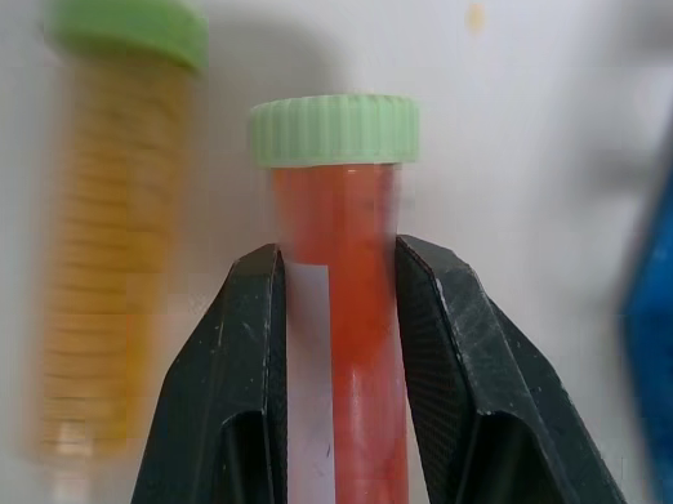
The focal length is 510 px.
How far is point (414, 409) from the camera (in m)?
0.081
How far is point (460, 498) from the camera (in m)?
0.064
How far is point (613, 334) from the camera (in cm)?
13.6
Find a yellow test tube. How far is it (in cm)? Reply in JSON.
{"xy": [132, 44], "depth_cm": 11.0}
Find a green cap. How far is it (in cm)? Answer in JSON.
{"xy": [319, 130], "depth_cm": 8.6}
